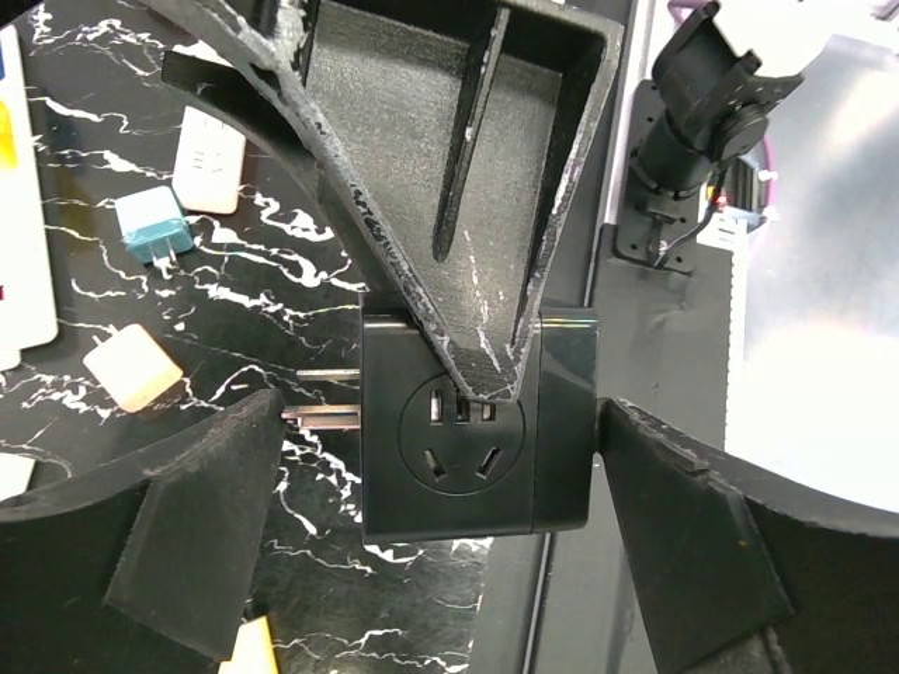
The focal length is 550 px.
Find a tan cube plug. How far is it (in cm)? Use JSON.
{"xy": [129, 364], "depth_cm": 35.9}
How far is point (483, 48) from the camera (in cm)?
10.4
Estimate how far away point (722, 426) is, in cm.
42.1
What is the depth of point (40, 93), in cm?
45.1
